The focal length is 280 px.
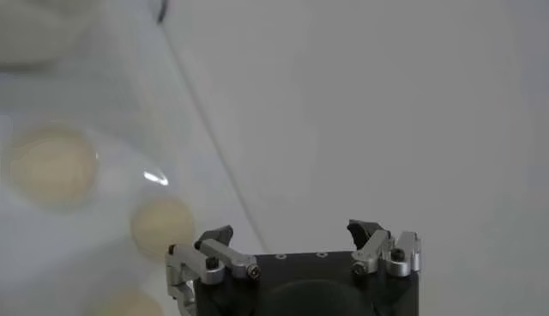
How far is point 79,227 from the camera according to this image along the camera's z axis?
31.2 centimetres

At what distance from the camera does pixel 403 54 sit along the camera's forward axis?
0.45 meters

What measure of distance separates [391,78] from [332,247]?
1.058ft

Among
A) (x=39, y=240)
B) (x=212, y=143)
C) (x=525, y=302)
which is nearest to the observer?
(x=39, y=240)

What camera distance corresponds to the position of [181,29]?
0.61 meters

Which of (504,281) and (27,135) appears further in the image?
(504,281)

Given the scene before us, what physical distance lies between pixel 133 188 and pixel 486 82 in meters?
0.53

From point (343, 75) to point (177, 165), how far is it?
33.1 centimetres

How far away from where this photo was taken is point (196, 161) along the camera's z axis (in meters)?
0.56

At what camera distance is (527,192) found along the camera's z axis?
1.337 ft

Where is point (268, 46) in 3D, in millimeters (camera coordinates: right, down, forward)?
(-16, -219, 531)

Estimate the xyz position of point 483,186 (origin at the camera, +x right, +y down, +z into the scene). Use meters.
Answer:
(0.316, 0.036, 0.428)

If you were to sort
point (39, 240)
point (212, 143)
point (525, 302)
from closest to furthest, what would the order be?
point (39, 240), point (525, 302), point (212, 143)

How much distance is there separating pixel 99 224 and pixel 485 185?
0.54m

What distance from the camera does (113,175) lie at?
0.38 meters

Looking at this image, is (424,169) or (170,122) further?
(170,122)

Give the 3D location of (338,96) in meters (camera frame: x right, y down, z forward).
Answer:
(0.107, -0.117, 0.496)

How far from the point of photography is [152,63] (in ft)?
1.91

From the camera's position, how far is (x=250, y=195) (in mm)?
604

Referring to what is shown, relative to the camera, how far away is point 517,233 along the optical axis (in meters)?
0.42

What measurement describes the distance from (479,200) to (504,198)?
0.102 ft

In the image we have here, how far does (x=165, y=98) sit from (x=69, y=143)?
0.840 feet

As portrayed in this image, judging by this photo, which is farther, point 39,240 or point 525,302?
point 525,302
